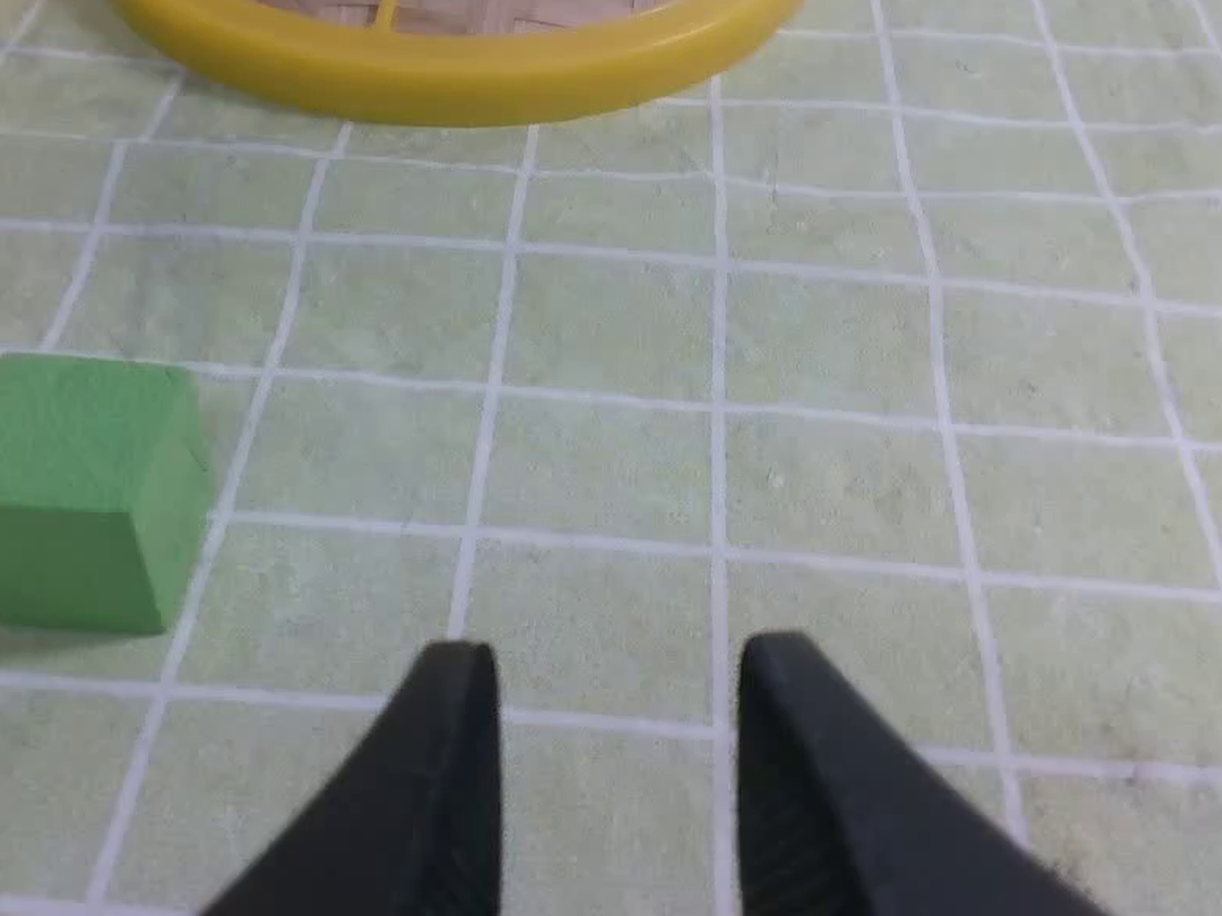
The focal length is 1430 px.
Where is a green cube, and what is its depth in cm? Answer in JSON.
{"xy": [74, 476], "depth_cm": 24.3}
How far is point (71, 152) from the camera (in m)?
0.37
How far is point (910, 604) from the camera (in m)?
0.27
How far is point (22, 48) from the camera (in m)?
0.40
